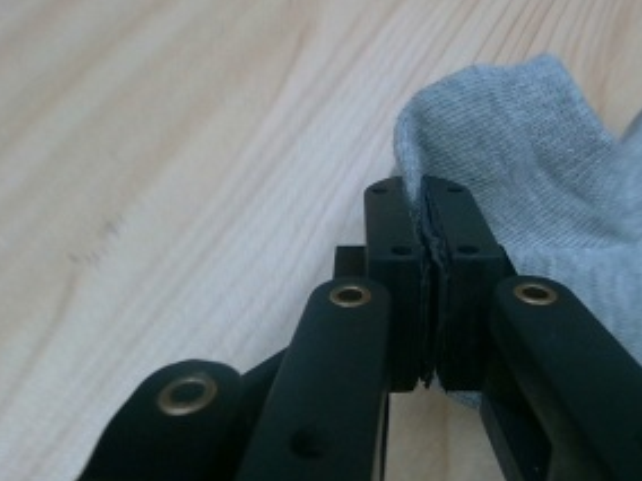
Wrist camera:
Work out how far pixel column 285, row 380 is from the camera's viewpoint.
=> 6.3 centimetres
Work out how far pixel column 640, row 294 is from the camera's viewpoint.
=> 10.4 centimetres
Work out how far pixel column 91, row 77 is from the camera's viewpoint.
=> 17.5 centimetres
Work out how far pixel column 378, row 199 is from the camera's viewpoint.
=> 11.0 centimetres
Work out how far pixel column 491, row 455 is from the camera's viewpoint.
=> 10.7 centimetres
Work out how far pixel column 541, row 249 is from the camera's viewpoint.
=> 11.8 centimetres
